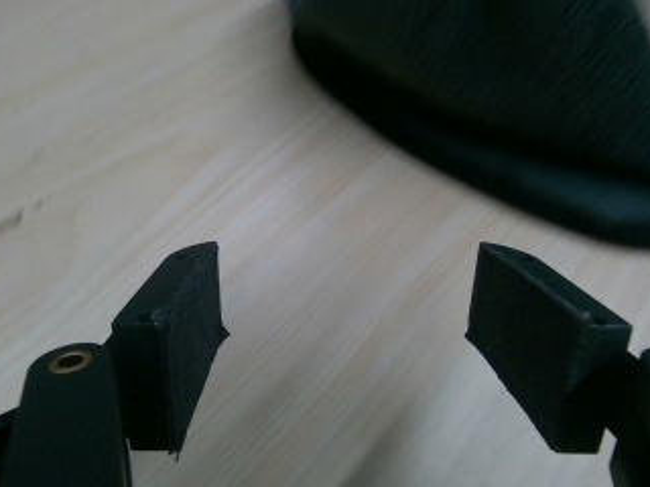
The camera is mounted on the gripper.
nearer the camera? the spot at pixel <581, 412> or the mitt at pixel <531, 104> The nearer one is the spot at pixel <581, 412>.
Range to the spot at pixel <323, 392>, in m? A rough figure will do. Estimated at 0.13 m.
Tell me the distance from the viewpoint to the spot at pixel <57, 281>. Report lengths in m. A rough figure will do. 0.14 m, roughly.
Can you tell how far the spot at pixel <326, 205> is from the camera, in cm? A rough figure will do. It's 17 cm away.
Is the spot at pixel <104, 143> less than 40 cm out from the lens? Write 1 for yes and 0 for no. 1
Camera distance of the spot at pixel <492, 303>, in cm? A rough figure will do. Estimated at 9 cm.
